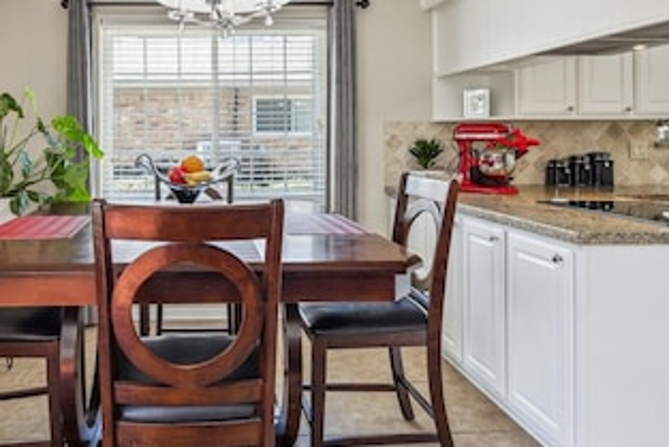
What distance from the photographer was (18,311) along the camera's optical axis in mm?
2143

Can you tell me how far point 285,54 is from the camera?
440cm

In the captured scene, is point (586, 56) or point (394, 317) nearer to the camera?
point (394, 317)

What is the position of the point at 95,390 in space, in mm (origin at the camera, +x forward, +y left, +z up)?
(2422, 956, -665)

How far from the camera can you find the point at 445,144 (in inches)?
181

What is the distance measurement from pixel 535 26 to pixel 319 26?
161 cm

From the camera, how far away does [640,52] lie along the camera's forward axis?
4.17 metres

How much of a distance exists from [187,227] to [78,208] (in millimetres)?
2254

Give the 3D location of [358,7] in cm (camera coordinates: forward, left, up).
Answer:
(435, -15, 151)

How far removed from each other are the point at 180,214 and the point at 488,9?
115 inches

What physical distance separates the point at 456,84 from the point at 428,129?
1.17 feet

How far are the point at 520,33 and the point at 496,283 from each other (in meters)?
1.34

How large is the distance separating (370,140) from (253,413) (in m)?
3.06

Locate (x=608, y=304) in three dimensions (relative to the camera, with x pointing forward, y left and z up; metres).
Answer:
(2.42, -0.90, -0.26)

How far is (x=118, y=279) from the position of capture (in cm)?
144

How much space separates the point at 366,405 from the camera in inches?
121

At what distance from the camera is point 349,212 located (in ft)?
14.1

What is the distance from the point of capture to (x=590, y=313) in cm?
241

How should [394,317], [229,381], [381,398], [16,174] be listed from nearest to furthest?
[229,381] < [394,317] < [381,398] < [16,174]

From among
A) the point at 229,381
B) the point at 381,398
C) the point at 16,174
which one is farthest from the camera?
the point at 16,174

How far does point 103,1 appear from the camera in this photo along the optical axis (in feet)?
13.0

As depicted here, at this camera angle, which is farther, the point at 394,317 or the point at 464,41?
the point at 464,41

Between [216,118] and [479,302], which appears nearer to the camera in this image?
[479,302]
